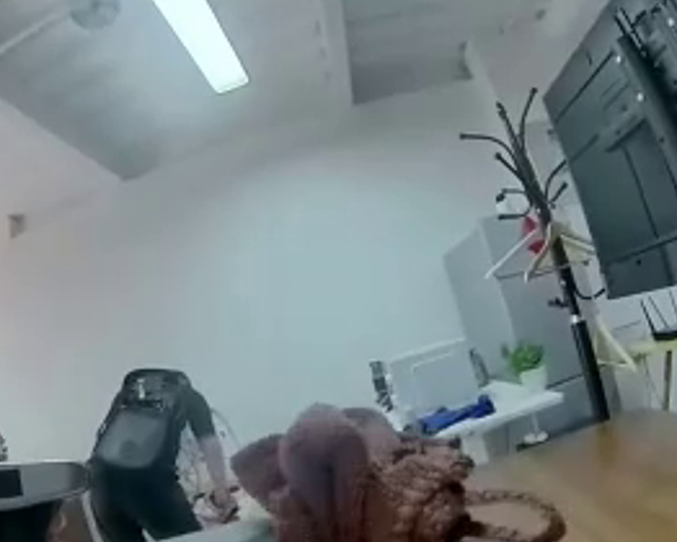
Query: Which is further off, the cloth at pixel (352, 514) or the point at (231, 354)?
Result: The point at (231, 354).
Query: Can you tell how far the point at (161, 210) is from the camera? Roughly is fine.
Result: 2.7 m.
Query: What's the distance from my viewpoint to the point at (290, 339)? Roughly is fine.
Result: 2.4 m.
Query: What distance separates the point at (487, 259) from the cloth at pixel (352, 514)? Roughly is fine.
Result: 1.8 m.
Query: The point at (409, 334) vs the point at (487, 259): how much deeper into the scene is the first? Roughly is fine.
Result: 0.5 m.
